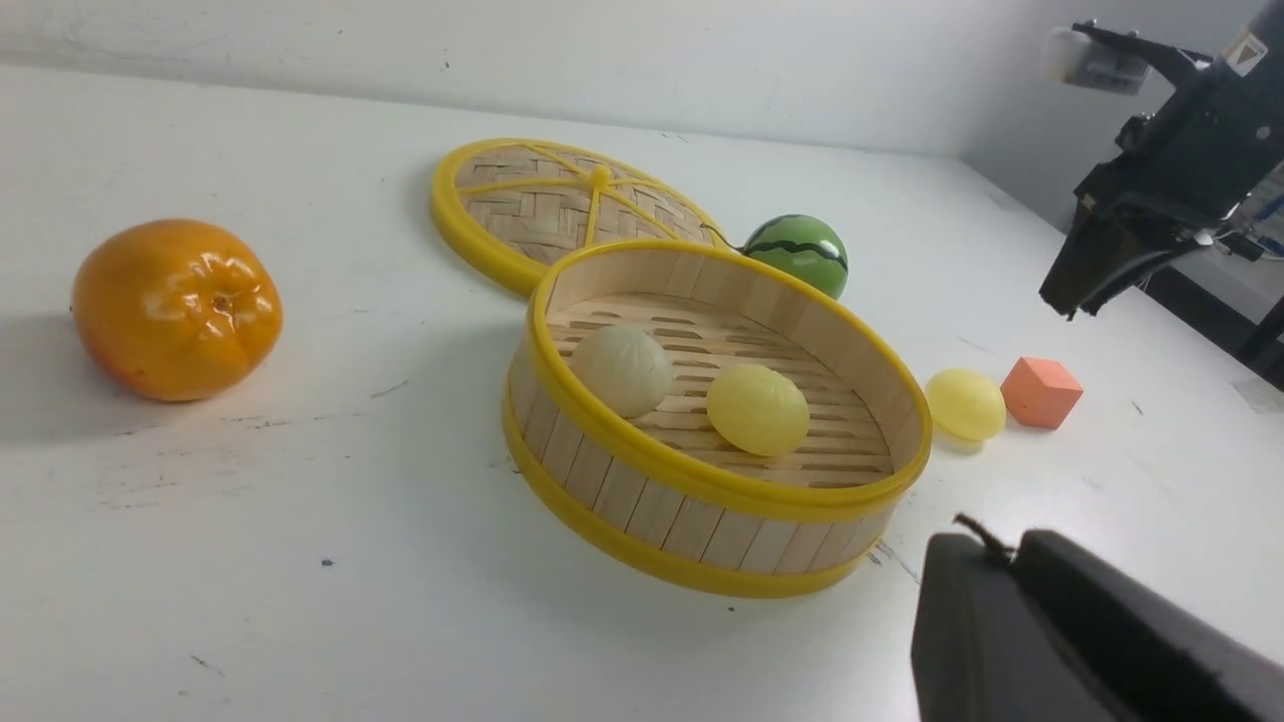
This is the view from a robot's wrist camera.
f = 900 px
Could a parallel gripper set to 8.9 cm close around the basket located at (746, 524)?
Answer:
no
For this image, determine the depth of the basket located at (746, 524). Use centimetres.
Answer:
It's 39.7 cm away.
